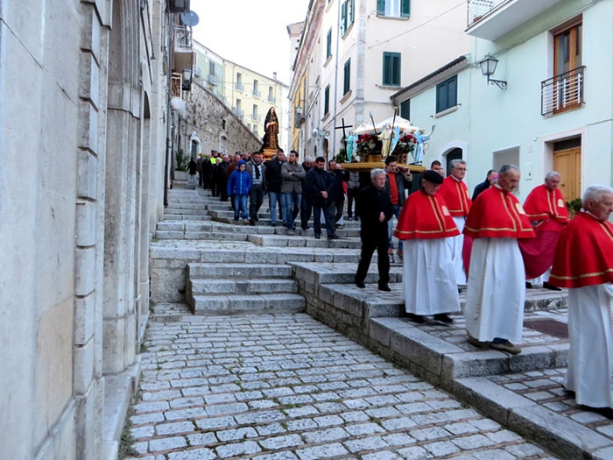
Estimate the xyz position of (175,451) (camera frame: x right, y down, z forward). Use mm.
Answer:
(-823, 1393, 3020)

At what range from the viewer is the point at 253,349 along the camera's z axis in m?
5.36

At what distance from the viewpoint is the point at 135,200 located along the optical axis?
432 centimetres

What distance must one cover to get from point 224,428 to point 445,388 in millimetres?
1981

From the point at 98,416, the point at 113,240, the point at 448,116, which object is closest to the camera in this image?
the point at 98,416

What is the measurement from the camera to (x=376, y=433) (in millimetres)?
3363

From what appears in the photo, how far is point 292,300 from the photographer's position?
7496mm

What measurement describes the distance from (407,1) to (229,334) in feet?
66.5

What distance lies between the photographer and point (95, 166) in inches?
90.8

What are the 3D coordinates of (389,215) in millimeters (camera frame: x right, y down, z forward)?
(1223, -207, 7102)

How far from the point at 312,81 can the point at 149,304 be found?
29.0 m

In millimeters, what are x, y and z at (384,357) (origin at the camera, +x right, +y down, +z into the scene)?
(833, 1364, 5160)

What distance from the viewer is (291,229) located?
38.3 feet

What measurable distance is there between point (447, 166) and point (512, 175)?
1432 cm

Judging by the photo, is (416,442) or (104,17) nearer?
(104,17)

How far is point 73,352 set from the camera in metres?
2.10

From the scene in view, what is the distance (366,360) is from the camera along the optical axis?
16.6 feet

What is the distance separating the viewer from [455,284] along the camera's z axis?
5.45m

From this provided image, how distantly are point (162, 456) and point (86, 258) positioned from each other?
1507mm

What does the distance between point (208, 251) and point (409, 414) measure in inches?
202

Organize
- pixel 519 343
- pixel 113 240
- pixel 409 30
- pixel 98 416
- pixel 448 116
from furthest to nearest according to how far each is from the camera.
1. pixel 409 30
2. pixel 448 116
3. pixel 519 343
4. pixel 113 240
5. pixel 98 416

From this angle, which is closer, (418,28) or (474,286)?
(474,286)

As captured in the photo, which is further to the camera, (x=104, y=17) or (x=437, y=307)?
(x=437, y=307)
